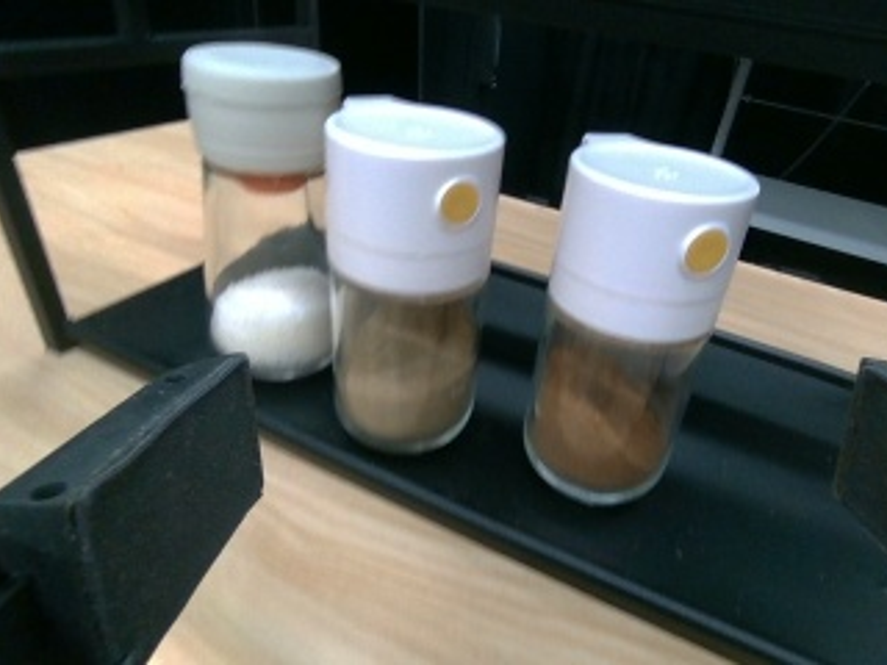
If a robot wrongly reported which side of the jar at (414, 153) the white lid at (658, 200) is on, what did it report, left or right?
Answer: left
Which direction, left or right as seen in the image, should the jar be nudged to get it closer to the white lid?
Answer: right
